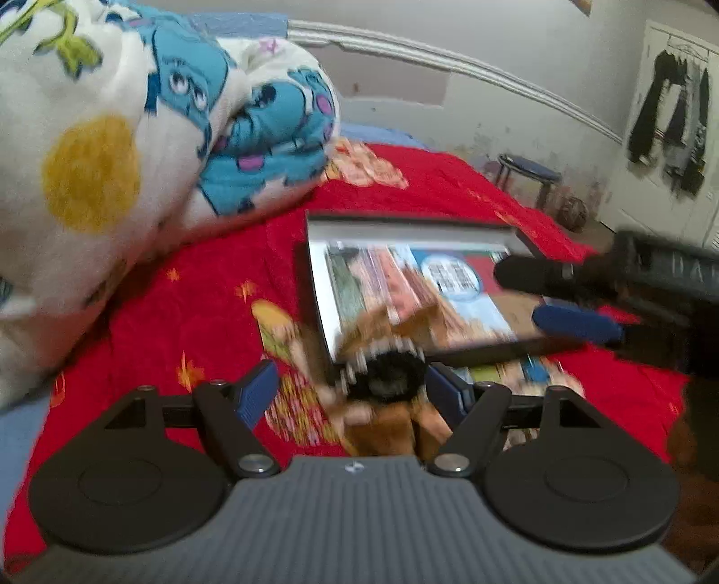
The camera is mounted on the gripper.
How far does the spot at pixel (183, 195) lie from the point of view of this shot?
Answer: 0.285 metres
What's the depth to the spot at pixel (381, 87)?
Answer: 1.164 metres
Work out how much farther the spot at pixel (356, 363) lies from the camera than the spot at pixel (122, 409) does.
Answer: 0.155 metres
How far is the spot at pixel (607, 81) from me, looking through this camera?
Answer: 1.531 metres
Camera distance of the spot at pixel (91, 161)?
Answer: 0.154 metres
